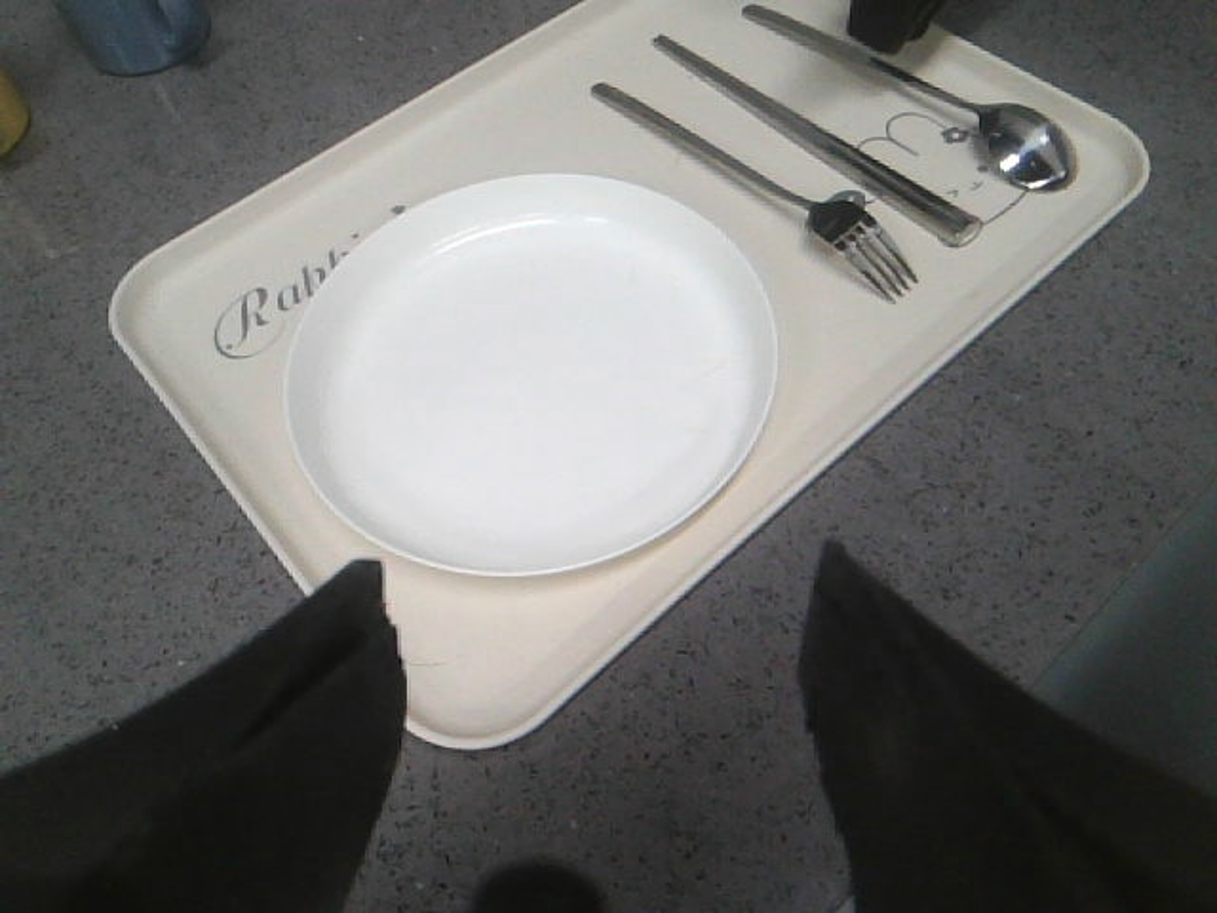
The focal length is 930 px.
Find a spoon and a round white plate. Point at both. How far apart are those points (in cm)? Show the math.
Spoon: pixel (1029, 151), depth ≈ 40.5 cm
Round white plate: pixel (535, 369), depth ≈ 36.3 cm
Gap in the image plane ≈ 23.1 cm
Depth gap = 40.5 - 36.3 = 4.2 cm
Distance = √(gap in the image plane² + depth gap²) = √(23.1² + 4.2²) = 23.5 cm
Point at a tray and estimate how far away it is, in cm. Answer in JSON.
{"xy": [497, 647], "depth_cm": 30.6}
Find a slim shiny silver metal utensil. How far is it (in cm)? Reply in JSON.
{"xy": [936, 213], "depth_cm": 39.1}
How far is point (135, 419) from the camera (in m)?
0.369
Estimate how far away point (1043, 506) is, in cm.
31.8
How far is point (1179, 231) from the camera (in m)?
0.379
